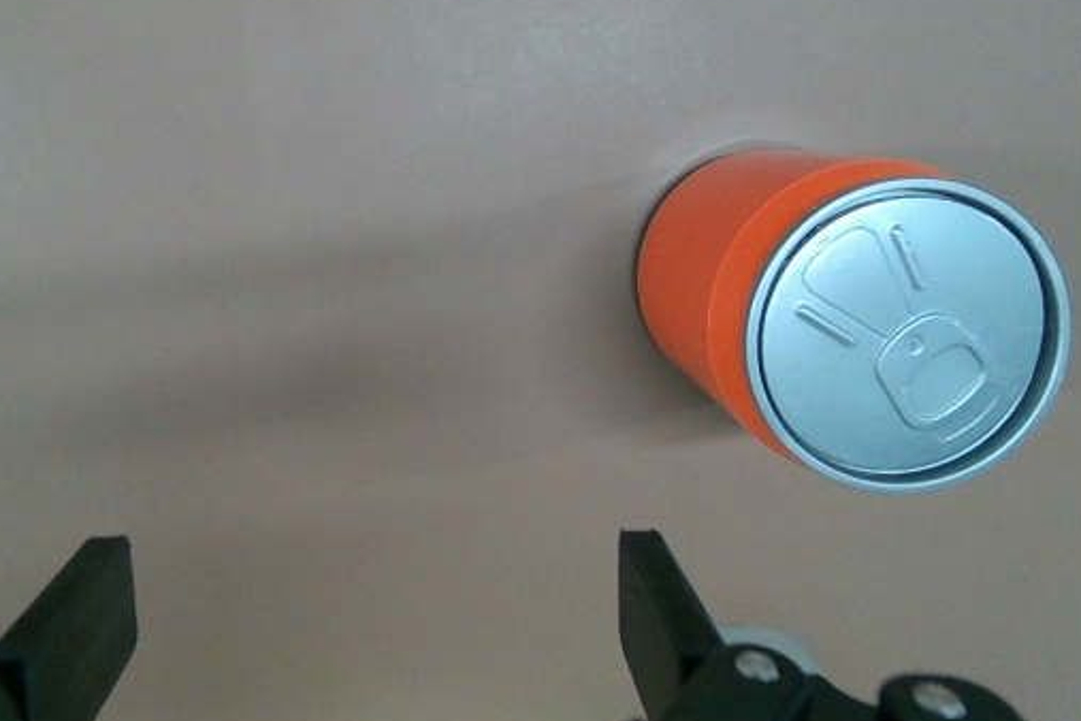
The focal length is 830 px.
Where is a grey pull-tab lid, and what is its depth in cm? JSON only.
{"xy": [907, 338], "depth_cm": 42.0}
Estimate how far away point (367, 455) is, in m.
0.65
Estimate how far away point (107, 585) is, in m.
0.14
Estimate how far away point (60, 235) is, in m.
0.63
